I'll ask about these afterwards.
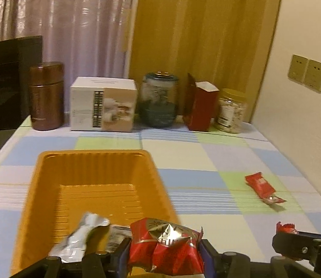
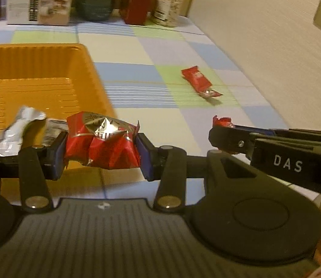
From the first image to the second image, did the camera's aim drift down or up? down
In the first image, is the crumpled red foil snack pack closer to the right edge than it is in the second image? yes
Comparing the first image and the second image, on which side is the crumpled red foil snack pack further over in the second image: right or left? left
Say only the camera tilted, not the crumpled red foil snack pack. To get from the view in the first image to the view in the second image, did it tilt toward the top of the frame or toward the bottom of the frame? toward the bottom of the frame
